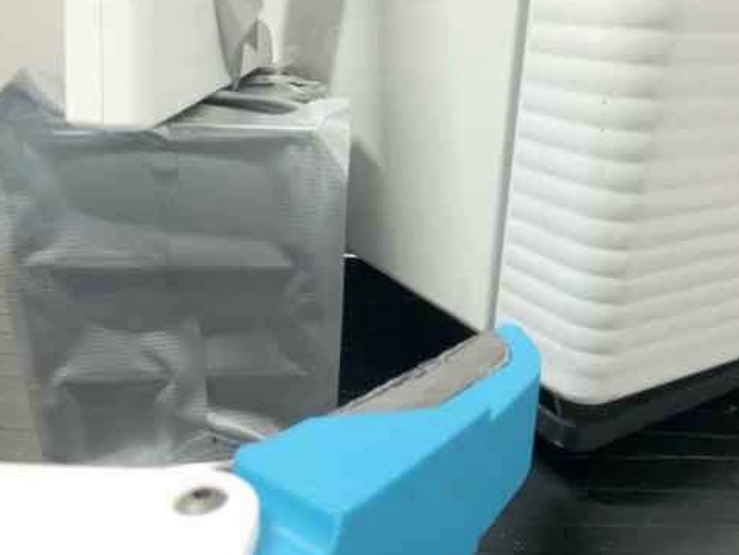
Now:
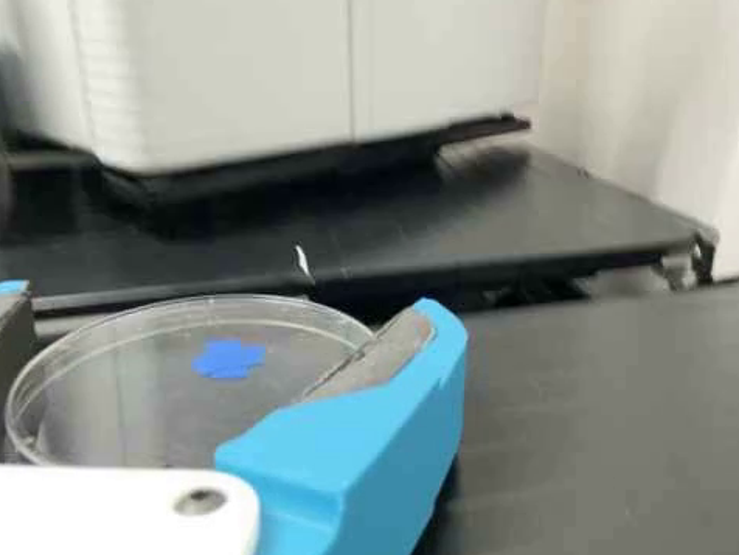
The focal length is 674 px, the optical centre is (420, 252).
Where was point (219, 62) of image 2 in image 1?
[723, 237]
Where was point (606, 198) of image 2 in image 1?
out of view
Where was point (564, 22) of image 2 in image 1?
out of view
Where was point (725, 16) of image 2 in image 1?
out of view
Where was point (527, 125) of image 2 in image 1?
out of view
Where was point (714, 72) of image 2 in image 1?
out of view
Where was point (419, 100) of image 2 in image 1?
out of view
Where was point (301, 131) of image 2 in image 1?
out of view
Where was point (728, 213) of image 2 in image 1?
out of view
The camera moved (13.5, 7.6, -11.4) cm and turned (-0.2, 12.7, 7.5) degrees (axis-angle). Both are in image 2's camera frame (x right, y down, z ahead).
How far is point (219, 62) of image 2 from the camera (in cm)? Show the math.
In image 1: (723, 237)
Lens distortion: small
With the camera's turn undone = (723, 237) rotated by (0.2, -12.7, -7.5) degrees = (553, 208)
Shift in x = 553 - 219 = 334 px
Pixels from centre = 553 - 420 = 133 px
Depth = (focal length * move right - pixels from centre * move ahead) / shift = (674 * 13.5 - 133 * (-11.4)) / 334 = (9099 - (-1516.2)) / 334 = 10615.2 / 334 = 31.8 cm
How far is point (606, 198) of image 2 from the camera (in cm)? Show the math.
In image 1: out of view, so can't triangulate
Depth by eye ~ 40.3 cm
